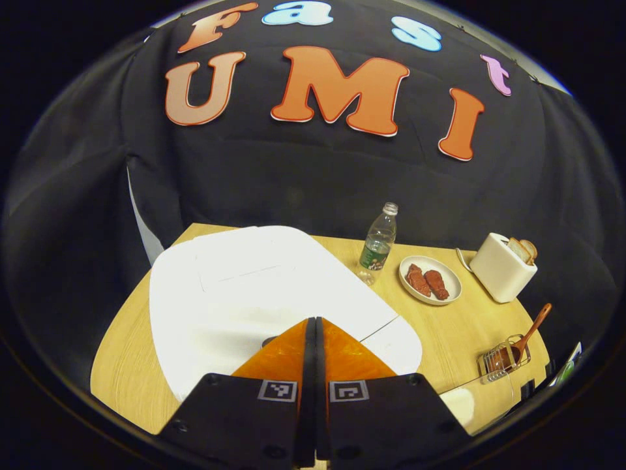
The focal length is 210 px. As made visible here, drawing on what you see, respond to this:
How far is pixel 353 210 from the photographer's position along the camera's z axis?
0.608m

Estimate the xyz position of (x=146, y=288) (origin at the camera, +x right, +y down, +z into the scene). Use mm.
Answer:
(-389, 140, 356)

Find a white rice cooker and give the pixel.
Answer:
[247,286]

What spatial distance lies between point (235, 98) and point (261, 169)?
24.8 cm

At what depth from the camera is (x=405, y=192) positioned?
57.2 centimetres

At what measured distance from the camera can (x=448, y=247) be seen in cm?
68.8

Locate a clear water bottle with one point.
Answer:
[378, 243]

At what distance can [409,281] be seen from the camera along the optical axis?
47.2 centimetres

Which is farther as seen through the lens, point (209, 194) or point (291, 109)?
point (209, 194)

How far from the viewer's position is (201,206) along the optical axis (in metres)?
0.629

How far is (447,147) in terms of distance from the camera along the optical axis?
18.92 inches

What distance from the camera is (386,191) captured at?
0.572 m

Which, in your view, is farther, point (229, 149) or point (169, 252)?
point (229, 149)

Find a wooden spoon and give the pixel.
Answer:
[531, 333]

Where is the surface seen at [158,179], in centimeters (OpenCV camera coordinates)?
(-57.3, -23.4, 59.4)

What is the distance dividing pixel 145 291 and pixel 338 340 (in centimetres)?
47.0

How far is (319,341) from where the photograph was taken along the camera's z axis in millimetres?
108

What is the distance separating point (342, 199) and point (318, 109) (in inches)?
11.53

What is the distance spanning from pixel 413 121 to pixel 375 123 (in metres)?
0.116
